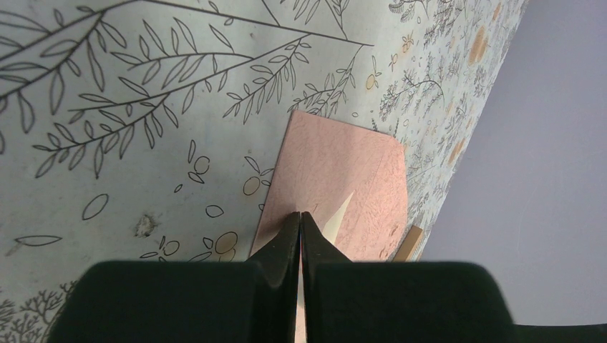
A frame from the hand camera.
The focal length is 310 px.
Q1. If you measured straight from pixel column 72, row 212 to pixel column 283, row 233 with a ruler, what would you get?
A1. 0.063 meters

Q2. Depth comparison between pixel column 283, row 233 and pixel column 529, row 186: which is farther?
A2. pixel column 529, row 186

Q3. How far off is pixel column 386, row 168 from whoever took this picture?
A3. 0.228 meters

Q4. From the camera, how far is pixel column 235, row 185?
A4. 0.111 meters

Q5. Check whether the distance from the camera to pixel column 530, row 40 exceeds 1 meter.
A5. no

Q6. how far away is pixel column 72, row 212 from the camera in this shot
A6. 0.070 meters

